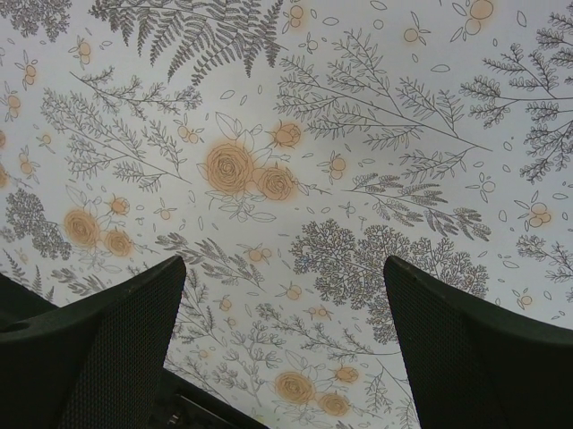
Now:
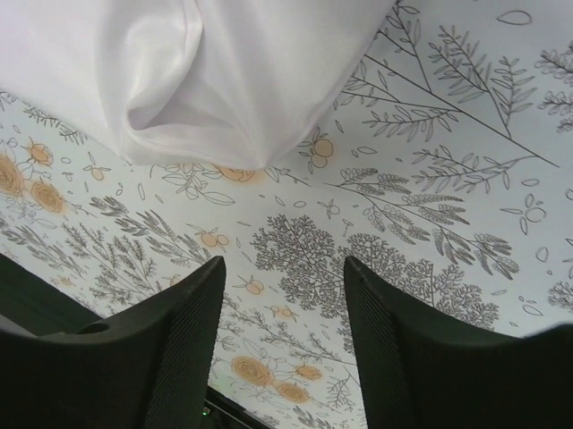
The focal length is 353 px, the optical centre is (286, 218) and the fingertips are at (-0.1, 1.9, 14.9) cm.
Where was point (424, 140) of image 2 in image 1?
[405, 148]
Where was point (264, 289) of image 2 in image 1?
[302, 292]
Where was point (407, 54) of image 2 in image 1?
[384, 96]
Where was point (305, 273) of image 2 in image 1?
[335, 269]
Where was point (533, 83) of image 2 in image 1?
[461, 102]
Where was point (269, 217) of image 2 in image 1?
[303, 225]
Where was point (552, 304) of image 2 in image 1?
[522, 255]
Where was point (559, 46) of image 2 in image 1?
[469, 80]
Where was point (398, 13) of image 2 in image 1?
[374, 74]
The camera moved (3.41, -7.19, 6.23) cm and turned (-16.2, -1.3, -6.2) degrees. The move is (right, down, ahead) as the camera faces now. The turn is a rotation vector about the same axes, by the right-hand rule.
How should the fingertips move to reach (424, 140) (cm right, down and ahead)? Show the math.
In image 1: (405, 148)
Lens distortion: small
Without the rotation = (405, 148) rotated by (16.2, 1.3, 6.2) degrees = (440, 50)
Shift in y = 50 − 140 = -90 px
Pixels from centre = 50 − 218 = -168 px
Depth = (focal length × move down − pixels from centre × move ahead) ÷ shift = (353 × (-7.19) − (-168) × 6.23) ÷ (-90) = (-2538.07 − (-1046.64)) ÷ (-90) = -1491.43 ÷ (-90) = 16.6 cm
Right of the camera = (x − centre x) × depth ÷ focal length = (424 − 286) × 16.6 ÷ 353 = 6.5 cm
Down from the camera = (y − centre y) × depth ÷ focal length = (140 − 218) × 16.6 ÷ 353 = -3.7 cm
Offset = (right, down, depth) − fingertips = (6.5, -3.7, 16.6) − (-0.1, 1.9, 14.9) = (6.6, -5.6, 1.7) cm
Between the fingers? no
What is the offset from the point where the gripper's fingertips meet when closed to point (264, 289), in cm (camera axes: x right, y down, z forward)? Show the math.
In image 1: (302, 292)
Lens distortion: small
Without the rotation = (302, 292) rotated by (16.2, 1.3, 6.2) degrees = (307, 193)
Shift in y = 193 − 289 = -96 px
Pixels from centre = 193 − 218 = -25 px
Depth = (focal length × move down − pixels from centre × move ahead) ÷ shift = (353 × (-7.19) − (-25) × 6.23) ÷ (-96) = (-2538.07 − (-155.75)) ÷ (-96) = -2382.32 ÷ (-96) = 24.8 cm
Right of the camera = (x − centre x) × depth ÷ focal length = (264 − 286) × 24.8 ÷ 353 = -1.5 cm
Down from the camera = (y − centre y) × depth ÷ focal length = (289 − 218) × 24.8 ÷ 353 = 5.0 cm
Offset = (right, down, depth) − fingertips = (-1.5, 5.0, 24.8) − (-0.1, 1.9, 14.9) = (-1.4, 3.1, 9.9) cm
Between the fingers? no
